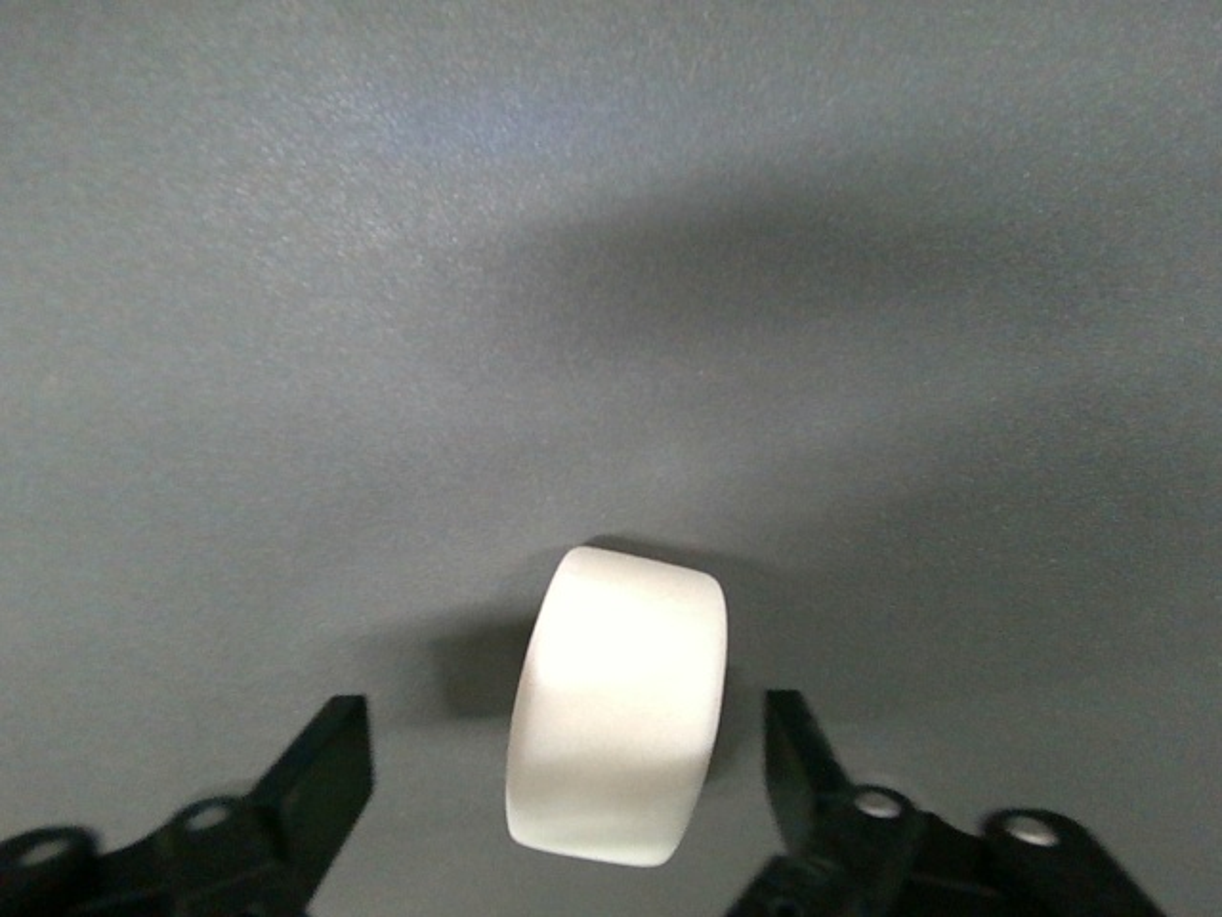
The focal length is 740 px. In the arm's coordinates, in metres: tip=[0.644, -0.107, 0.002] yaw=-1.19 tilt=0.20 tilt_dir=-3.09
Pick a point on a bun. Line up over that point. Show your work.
Bun: at (617, 705)
Where the gripper would land: (570, 746)
Error right in the picture ≈ 0.013 m
Error up in the picture ≈ 0.032 m
Picture right, in the arm's axes = (cos(yaw), sin(yaw)) = (cos(-1.19), sin(-1.19)) = (0.372, -0.928)
Picture up, in the arm's axes = (-sin(yaw), cos(yaw)) = (0.928, 0.372)
Move = error right * picture right + error up * picture up = 0.013 * (0.372, -0.928) + 0.032 * (0.928, 0.372) = (0.035, 0.000) m
Goal = tip + move = (0.644, -0.107) + (0.035, 0.000) = (0.679, -0.107) m
Distance to move = sqrt(0.035^2 + 0.000^2) = 0.035 m
Lined up to begin with (within 0.02 m)? 0.035 >= 0.02, so no
